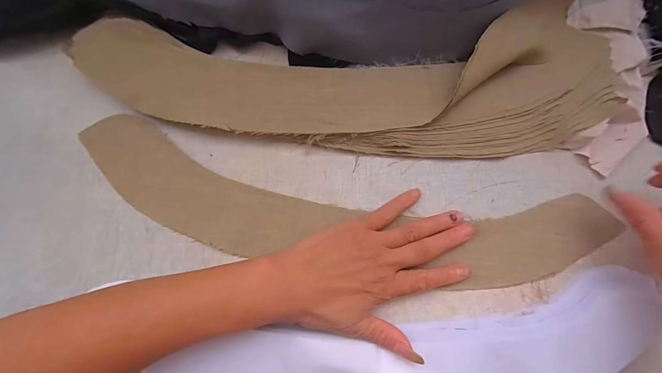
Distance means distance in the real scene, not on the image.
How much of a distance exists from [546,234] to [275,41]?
299mm

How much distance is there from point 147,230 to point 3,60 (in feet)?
0.698

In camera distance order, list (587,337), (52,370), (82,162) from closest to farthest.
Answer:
(52,370), (587,337), (82,162)

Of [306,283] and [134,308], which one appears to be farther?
[306,283]

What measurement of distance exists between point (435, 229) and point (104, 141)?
299mm

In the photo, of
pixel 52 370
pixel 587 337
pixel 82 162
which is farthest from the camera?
pixel 82 162

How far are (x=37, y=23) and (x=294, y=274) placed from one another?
33.1 centimetres

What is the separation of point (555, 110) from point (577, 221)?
0.325 feet

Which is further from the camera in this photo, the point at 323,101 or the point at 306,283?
the point at 323,101

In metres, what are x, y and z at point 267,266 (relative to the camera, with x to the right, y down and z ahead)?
(-0.047, 0.059, 0.246)

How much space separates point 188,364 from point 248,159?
0.170 m

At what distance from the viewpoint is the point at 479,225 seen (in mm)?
292

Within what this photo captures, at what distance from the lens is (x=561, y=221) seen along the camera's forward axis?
29.3 cm

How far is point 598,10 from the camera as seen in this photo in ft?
1.029

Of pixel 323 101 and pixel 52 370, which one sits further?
pixel 323 101

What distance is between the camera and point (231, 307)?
22.8 cm

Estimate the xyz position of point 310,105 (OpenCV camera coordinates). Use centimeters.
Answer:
(-1.8, -7.1, 29.0)

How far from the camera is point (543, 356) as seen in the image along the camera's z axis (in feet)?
0.859

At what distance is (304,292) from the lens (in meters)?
0.247

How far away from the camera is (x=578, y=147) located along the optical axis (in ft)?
0.985

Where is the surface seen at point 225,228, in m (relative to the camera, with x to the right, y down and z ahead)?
(-0.091, 0.037, 0.288)

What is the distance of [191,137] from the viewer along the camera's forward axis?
0.983ft

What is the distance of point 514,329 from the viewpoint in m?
0.270
